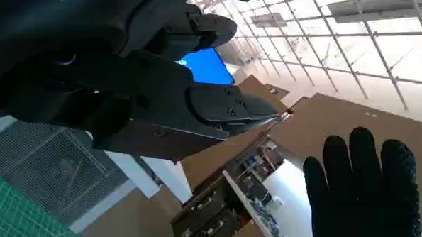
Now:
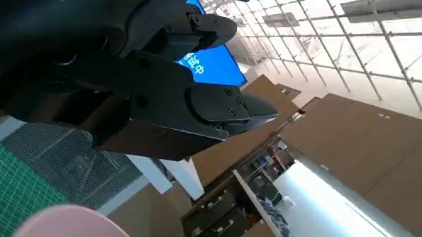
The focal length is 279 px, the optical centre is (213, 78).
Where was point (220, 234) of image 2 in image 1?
[210, 236]
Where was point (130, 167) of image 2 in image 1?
[116, 171]
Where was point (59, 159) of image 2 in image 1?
[42, 164]
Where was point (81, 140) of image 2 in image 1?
[67, 142]
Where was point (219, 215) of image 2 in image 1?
[209, 216]
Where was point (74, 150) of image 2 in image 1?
[58, 154]
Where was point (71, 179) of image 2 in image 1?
[55, 184]
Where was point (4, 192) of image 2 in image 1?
out of view
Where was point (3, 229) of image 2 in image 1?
out of view
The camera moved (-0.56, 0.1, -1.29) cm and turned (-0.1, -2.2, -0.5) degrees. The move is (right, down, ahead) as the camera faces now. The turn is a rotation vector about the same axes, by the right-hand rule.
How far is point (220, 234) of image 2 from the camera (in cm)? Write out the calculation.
In image 1: (210, 236)
Lens distortion: small
Without the rotation = (210, 236) rotated by (0.1, 2.2, 0.5) degrees = (219, 235)
Disparity in x = 219 − 220 = -1 px, too small to triangulate
Depth by eye ≈ 217.9 cm
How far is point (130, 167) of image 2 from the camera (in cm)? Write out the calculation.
In image 1: (116, 171)
Lens distortion: small
Without the rotation = (116, 171) rotated by (0.1, 2.2, 0.5) degrees = (127, 169)
Disparity in x = 127 − 130 = -3 px, too small to triangulate
Depth by eye ≈ 117.1 cm
